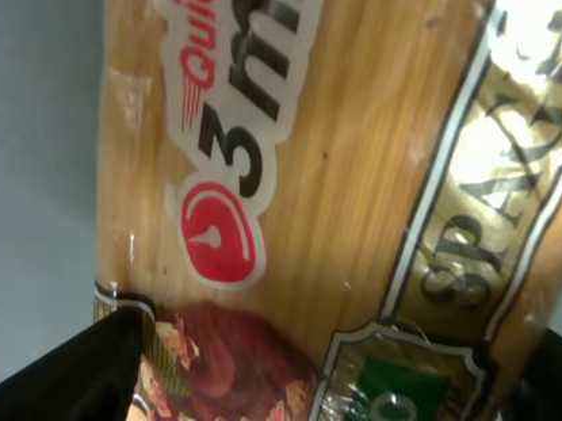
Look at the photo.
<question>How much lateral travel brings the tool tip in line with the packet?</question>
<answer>0.4 centimeters to the right</answer>
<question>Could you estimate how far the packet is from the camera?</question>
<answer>6.1 centimeters</answer>
